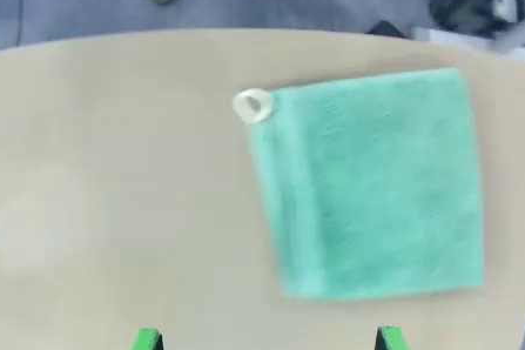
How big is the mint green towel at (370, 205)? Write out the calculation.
Real span ~ 18.2 cm
Endpoints: (356, 78), (381, 296)
Span in pixels = sqrt((381 - 356)**2 + (296 - 78)**2) = 219 px
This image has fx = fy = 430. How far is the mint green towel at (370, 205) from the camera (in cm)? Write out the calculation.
Depth = focal length * real span / span in pixels = 430 * 18.2 / 219 = 35.7 cm
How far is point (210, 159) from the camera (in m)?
0.382
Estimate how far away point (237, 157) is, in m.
0.377
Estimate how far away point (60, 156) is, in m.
0.416
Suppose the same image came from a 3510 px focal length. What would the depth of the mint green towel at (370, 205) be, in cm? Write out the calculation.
Depth = focal length * real span / span in pixels = 3510 * 18.2 / 219 = 291.7 cm
